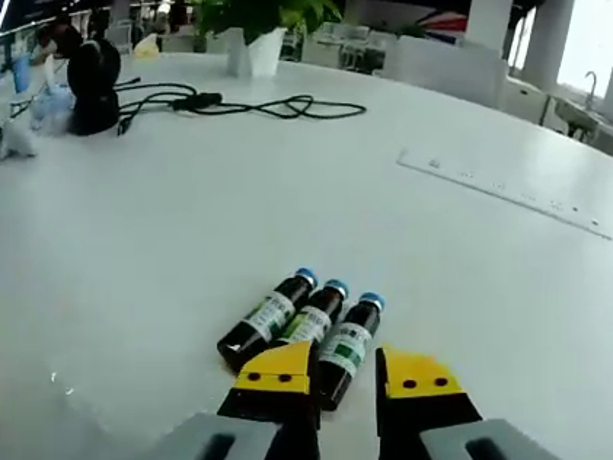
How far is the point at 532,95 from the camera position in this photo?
1971 mm

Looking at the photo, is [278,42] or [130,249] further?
[278,42]

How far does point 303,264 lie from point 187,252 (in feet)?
0.271

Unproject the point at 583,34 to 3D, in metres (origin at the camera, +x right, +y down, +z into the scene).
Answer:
(3.163, -2.271, 1.928)

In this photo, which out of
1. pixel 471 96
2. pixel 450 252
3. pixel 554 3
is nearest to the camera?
pixel 450 252

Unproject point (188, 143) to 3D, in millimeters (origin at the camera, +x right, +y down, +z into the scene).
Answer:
(-150, -103, 355)

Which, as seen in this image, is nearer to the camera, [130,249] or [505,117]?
[130,249]

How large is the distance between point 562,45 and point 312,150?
4640 mm

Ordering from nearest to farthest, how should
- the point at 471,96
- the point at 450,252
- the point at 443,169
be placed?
the point at 450,252 < the point at 443,169 < the point at 471,96

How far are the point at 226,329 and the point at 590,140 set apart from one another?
173.7cm

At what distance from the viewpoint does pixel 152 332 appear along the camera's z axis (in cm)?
15.3

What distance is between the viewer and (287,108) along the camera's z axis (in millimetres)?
490

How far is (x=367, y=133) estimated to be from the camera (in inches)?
16.51

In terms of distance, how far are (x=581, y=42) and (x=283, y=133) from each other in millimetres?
4104

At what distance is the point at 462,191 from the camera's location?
0.303 metres

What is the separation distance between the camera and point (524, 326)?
6.27 inches

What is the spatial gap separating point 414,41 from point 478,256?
3.941 ft

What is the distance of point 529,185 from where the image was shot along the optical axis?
1.081ft

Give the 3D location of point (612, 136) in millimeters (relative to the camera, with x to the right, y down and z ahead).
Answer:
(1454, -420, 877)

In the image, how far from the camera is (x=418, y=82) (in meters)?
1.088

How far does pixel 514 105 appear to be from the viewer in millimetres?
2153

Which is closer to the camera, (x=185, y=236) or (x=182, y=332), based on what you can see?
(x=182, y=332)

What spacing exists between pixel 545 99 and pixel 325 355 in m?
2.885
